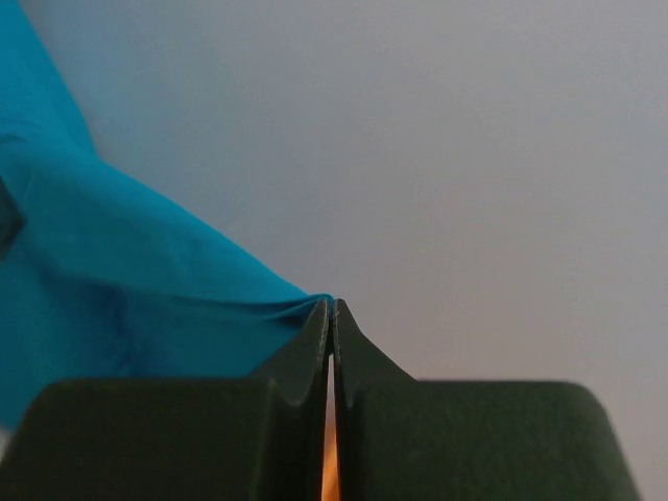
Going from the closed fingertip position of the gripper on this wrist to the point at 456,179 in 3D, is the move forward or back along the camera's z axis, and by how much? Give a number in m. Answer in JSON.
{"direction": "forward", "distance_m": 0.141}

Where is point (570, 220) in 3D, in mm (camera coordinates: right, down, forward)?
(161, -23, 278)

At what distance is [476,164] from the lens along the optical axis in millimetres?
285

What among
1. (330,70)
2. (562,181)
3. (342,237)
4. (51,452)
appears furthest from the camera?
(342,237)

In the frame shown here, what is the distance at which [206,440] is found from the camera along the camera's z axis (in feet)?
0.101

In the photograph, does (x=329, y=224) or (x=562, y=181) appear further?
(x=329, y=224)

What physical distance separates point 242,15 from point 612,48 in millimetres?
250

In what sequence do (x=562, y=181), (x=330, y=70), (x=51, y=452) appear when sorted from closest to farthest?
(x=51, y=452) → (x=562, y=181) → (x=330, y=70)

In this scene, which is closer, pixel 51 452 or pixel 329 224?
pixel 51 452

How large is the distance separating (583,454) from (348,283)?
30.4 centimetres

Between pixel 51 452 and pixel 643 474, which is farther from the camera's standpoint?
pixel 643 474

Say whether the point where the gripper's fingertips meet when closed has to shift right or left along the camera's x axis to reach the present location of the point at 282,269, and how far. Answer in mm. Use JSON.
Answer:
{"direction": "left", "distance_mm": 42}

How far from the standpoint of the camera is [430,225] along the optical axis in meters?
0.304

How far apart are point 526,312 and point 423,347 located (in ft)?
0.271

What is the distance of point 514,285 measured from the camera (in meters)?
0.299

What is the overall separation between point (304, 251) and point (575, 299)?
0.205 m

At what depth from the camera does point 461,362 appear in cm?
32.6

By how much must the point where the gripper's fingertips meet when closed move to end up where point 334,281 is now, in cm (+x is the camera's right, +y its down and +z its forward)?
(0.1, 0.2, 18.6)

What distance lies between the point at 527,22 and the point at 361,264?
19.7 cm

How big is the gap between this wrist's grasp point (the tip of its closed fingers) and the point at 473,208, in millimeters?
183

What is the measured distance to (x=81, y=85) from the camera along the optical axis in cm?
35.2

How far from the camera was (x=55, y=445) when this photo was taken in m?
0.031

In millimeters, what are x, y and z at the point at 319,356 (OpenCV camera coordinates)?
(-3, 23, 93)

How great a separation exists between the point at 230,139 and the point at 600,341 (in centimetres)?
31.8

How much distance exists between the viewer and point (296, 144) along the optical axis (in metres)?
0.315

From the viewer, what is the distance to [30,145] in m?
0.216

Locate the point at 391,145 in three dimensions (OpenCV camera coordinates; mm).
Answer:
(42, -79, 297)
